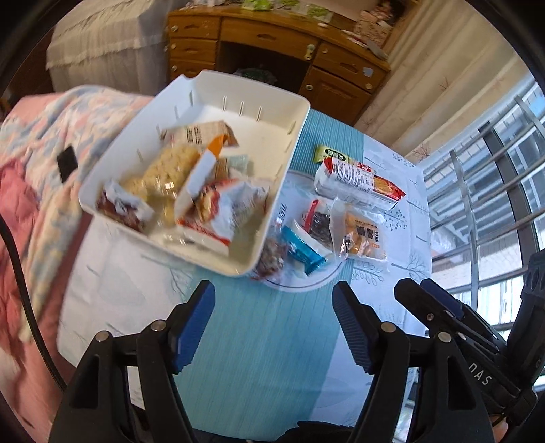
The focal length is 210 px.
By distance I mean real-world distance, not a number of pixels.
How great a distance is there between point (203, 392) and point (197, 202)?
0.240m

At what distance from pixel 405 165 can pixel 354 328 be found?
50.6 centimetres

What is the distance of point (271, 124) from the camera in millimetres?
362

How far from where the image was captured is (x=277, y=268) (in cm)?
24.6

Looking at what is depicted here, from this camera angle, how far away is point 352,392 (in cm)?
23.4

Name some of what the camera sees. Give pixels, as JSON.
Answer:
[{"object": "white bin", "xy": [283, 143]}]

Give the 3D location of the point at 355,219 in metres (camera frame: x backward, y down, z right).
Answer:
(-0.287, -0.017, 0.124)

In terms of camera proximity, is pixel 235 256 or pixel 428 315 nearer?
pixel 428 315

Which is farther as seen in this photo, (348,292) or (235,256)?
(235,256)

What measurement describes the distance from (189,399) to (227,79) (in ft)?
1.652

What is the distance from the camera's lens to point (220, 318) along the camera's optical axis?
0.797ft

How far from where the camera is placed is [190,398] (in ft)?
0.640

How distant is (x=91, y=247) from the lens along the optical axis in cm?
23.0

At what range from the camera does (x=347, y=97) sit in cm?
81.3

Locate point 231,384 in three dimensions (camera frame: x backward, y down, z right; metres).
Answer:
(-0.214, 0.198, -0.050)

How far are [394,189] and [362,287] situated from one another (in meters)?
0.175

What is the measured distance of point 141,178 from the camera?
25.0 centimetres

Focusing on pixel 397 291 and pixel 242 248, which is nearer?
pixel 397 291
